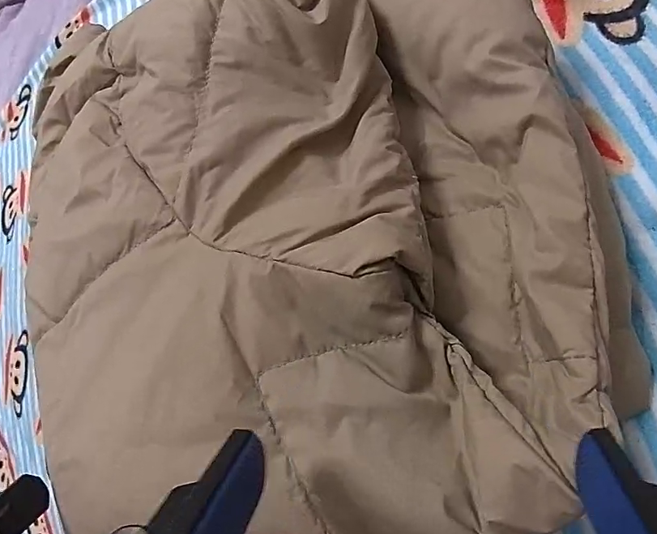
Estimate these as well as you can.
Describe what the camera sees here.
A folded tan padded garment, which looks like a jacket, lies on a blue and white striped fabric with cartoon faces on it. Dark gripper fingers with blue pads reach in at the bottom of the view, and a bit of light purple fabric shows in the top left corner.
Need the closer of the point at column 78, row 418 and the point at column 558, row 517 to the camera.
the point at column 558, row 517
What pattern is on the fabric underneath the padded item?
Blue and white stripes with cartoon faces
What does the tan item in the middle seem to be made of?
Smooth, padded synthetic fabric
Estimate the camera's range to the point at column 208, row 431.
~14.7 centimeters
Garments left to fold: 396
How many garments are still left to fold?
396 garments
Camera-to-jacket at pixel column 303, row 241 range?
~16.1 centimeters
